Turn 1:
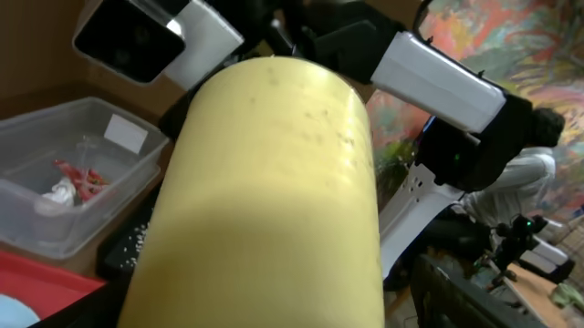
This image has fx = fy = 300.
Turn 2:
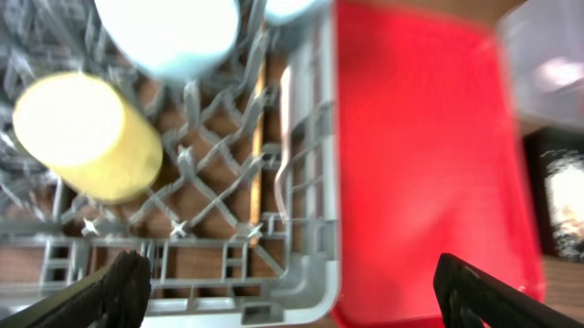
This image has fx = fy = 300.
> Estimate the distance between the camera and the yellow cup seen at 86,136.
0.171 m.
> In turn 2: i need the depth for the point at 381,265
It's 0.332 m away.
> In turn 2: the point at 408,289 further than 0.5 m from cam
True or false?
False.
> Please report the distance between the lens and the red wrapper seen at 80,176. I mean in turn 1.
0.511 m.
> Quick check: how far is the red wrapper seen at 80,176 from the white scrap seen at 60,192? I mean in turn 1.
Around 0.052 m.
